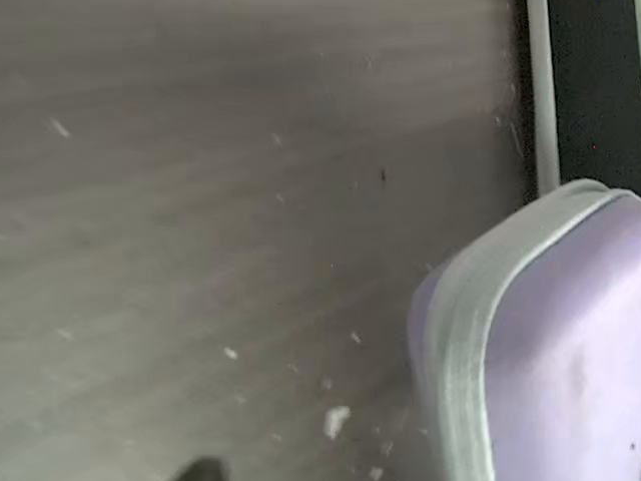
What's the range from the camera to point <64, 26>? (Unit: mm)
215
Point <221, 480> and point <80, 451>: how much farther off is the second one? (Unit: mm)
118
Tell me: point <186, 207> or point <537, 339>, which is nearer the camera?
point <537, 339>
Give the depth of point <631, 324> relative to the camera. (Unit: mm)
165
